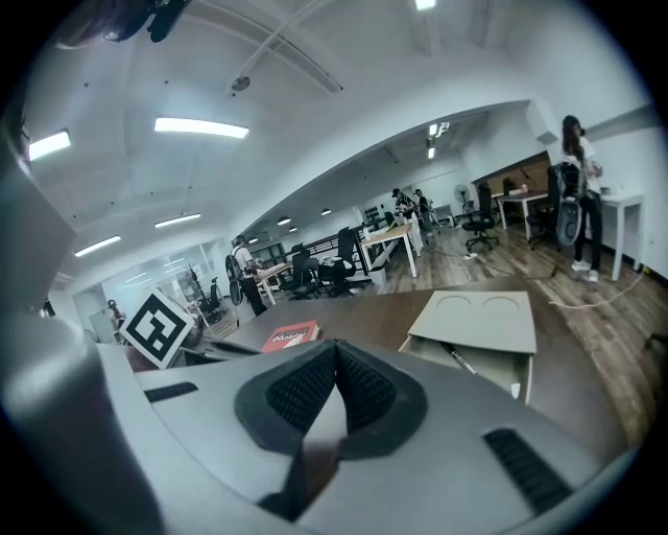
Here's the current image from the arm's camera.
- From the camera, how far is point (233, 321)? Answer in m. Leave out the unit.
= 3.160
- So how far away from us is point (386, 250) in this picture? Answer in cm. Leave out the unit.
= 346.5
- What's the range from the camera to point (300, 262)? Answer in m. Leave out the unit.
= 3.005
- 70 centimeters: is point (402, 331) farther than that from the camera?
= No.
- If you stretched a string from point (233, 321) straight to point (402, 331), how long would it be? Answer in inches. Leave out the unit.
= 155.5
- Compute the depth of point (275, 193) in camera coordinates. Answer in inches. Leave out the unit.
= 127.3
